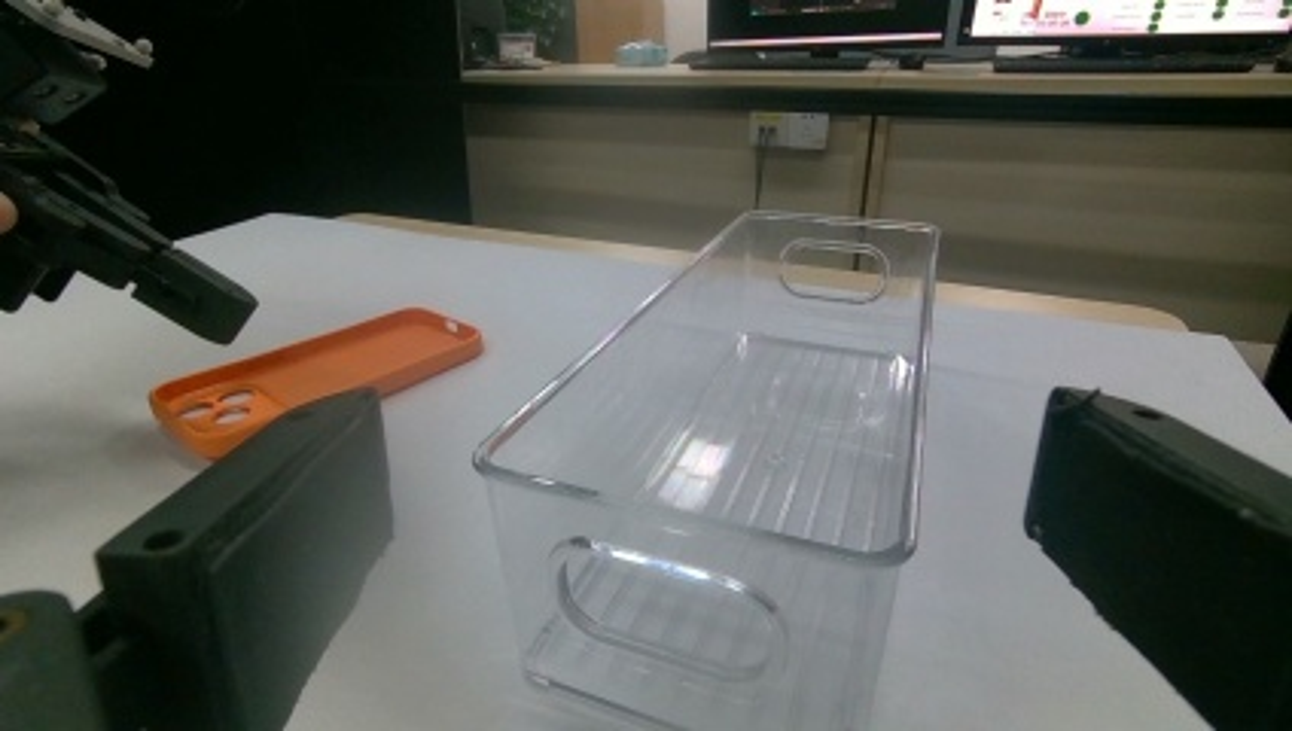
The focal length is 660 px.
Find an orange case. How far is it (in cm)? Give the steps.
Position in the image: (211, 406)
Edge pixels: (165, 429), (472, 326)
Apparent size = √((472 - 165)² + (429 - 326)²) = 324 px
Actual size ≈ 15.7 cm
Distance from the camera = focal length · actual size / apparent size = 660 · 15.7 / 324 = 32.0 cm
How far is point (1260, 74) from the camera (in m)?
1.224
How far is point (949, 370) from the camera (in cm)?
34.8
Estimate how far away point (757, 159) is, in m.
1.535
